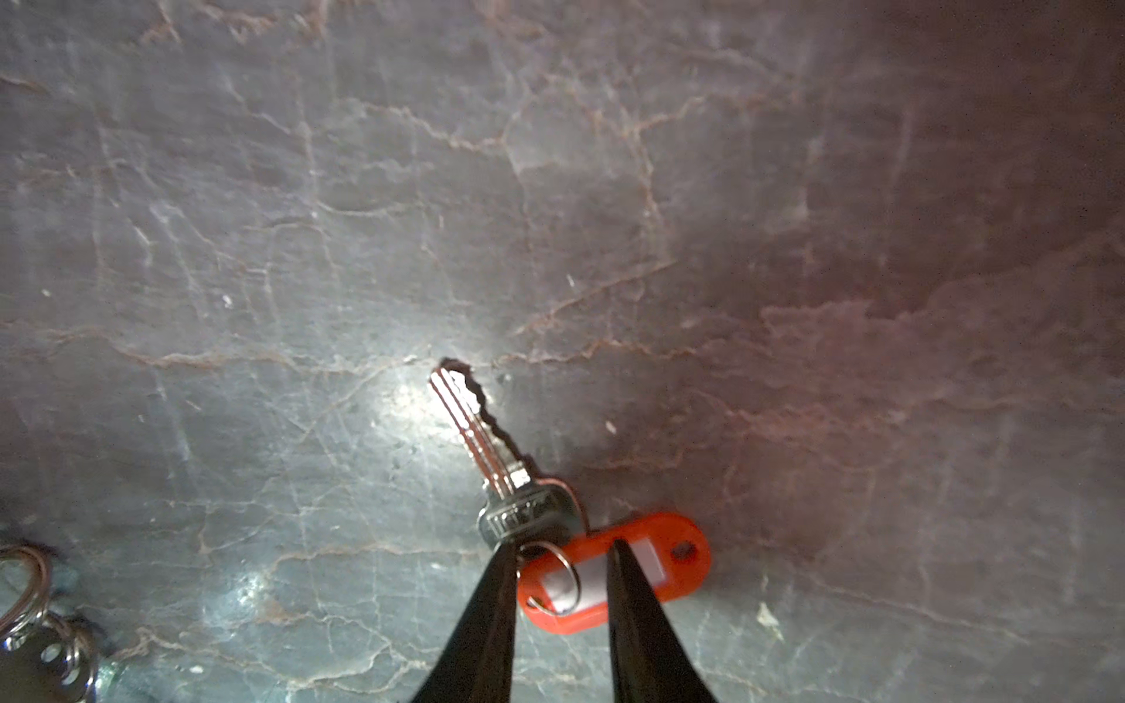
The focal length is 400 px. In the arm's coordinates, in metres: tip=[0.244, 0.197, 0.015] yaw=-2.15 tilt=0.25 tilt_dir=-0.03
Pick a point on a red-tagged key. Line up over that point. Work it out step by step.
Red-tagged key: at (564, 604)
Where the gripper would land: (552, 561)
Gap right in the image ≈ 0.004 m
Gap up in the image ≈ -0.011 m
Image right, in the arm's axes = (cos(yaw), sin(yaw)) = (cos(-2.15), sin(-2.15)) = (-0.547, -0.837)
Image up, in the arm's axes = (-sin(yaw), cos(yaw)) = (0.837, -0.547)
Move = gap right × image right + gap up × image up = 0.004 × (-0.547, -0.837) + (-0.011) × (0.837, -0.547) = (-0.011, 0.003) m
Goal = tip + move = (0.244, 0.197) + (-0.011, 0.003) = (0.233, 0.200) m
Length of the move = √((-0.011)² + 0.003²) = 0.011 m
Lined up to begin with (within 0.02 m)? 0.011 < 0.02, so yes
